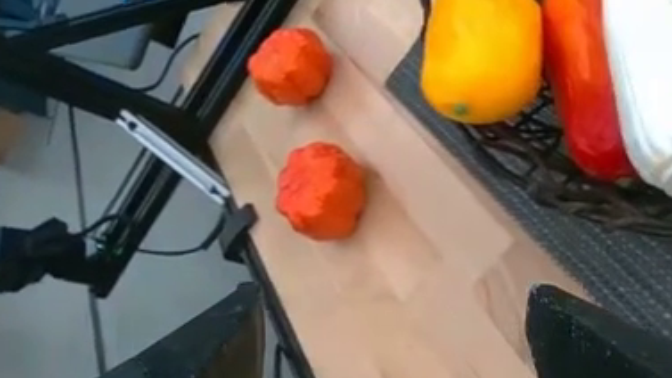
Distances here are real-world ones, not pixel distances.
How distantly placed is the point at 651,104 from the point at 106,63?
75.0cm

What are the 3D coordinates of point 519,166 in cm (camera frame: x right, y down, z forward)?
(8.9, -1.1, 27.7)

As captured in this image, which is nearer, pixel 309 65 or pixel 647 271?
pixel 647 271

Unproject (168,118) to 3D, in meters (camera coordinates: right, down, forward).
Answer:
(-0.195, -0.082, 0.687)

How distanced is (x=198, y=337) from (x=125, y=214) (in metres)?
0.760

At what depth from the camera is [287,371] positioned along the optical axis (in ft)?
1.570

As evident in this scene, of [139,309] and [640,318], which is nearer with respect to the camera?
[640,318]

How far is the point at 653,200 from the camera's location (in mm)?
243

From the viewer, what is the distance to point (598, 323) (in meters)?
0.086

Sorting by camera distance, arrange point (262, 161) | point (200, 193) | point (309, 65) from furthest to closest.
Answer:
point (200, 193)
point (262, 161)
point (309, 65)

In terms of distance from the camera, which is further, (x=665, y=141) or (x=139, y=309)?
(x=139, y=309)

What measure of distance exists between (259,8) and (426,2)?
15.65 inches

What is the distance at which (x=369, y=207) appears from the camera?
18.67 inches

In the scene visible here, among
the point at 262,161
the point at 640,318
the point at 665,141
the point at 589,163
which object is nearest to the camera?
the point at 665,141

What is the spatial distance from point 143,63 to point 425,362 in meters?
0.641

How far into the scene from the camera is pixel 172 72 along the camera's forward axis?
82.7 cm

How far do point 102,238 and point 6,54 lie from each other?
0.303m

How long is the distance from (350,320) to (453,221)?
0.116 meters

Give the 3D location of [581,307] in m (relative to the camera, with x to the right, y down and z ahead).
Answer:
(0.040, 0.020, 0.093)

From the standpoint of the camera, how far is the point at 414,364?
0.394 metres

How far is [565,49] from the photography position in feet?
0.828

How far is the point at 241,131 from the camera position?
26.24 inches

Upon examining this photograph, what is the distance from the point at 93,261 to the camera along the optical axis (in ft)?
2.558
